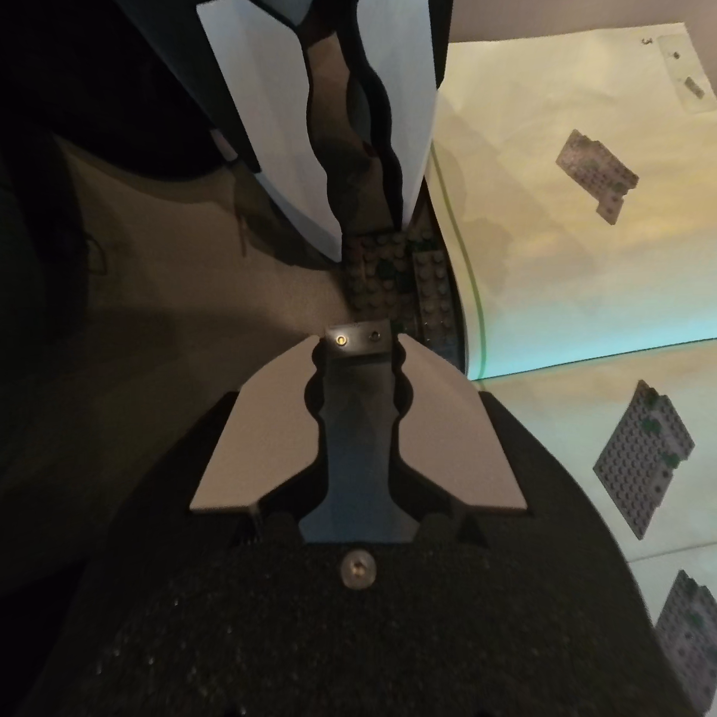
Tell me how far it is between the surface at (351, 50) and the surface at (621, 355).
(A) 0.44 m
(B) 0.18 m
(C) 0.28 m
(B)
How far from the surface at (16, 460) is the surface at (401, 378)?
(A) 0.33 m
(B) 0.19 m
(B)
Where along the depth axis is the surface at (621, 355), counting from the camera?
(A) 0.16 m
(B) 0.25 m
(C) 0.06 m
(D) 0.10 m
(A)
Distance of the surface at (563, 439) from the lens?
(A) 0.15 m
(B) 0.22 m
(A)
